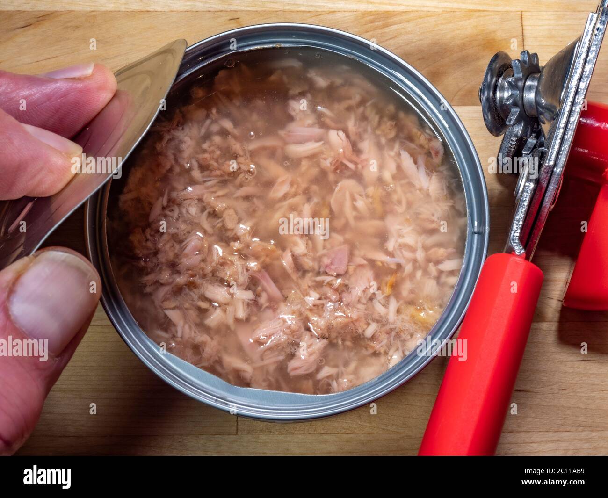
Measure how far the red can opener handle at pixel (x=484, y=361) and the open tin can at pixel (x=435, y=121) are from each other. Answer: Best guess: 5.7 cm.
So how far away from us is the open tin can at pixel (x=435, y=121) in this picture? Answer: That's 18.1 cm.
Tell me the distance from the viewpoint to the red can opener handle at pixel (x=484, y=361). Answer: It's roughly 15.5 cm from the lens.
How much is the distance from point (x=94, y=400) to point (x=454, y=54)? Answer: Around 12.4 cm, point to point.
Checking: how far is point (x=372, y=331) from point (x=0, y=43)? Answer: 11.9 cm or so.
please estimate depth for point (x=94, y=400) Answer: Point (x=94, y=400) sits about 19.5 cm away.
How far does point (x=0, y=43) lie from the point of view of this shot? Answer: Its depth is about 20.3 cm.
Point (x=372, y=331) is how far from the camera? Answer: 17.9 cm.
